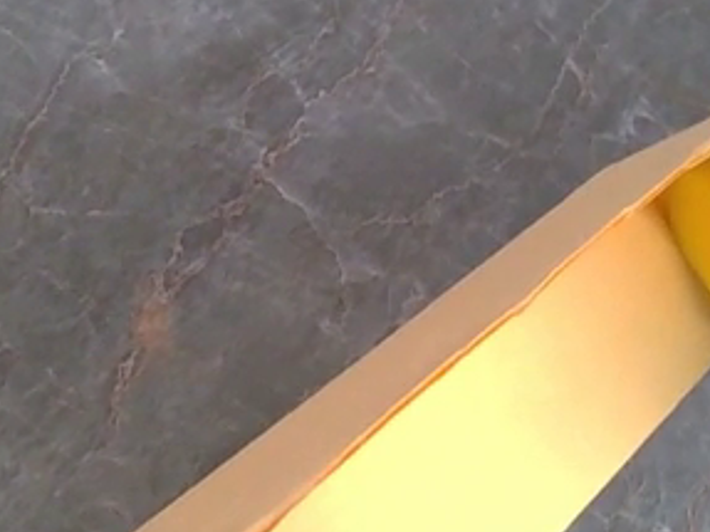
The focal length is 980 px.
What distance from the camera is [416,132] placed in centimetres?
32.9

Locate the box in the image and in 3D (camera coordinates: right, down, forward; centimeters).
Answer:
[486, 459], at (2.1, 3.2, 16.2)

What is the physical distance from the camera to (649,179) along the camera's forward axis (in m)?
0.189

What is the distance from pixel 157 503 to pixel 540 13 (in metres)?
0.239

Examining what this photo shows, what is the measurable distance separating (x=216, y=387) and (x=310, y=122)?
96 mm

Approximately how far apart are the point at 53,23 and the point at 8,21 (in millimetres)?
13

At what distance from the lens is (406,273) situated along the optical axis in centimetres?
30.4

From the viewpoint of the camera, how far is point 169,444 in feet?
0.820

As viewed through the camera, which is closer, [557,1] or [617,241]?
[617,241]

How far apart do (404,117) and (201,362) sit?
11.6cm

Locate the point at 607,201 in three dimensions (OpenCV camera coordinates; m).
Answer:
(0.048, -0.012, 0.192)

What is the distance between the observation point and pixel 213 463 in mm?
252

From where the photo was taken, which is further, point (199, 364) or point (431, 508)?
point (199, 364)

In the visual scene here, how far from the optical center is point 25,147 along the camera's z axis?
0.268m

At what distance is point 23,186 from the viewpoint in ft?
0.864

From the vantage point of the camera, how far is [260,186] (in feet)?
0.969

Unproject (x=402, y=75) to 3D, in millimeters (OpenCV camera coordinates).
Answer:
(15, -65, 337)

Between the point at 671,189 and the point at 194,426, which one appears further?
the point at 194,426
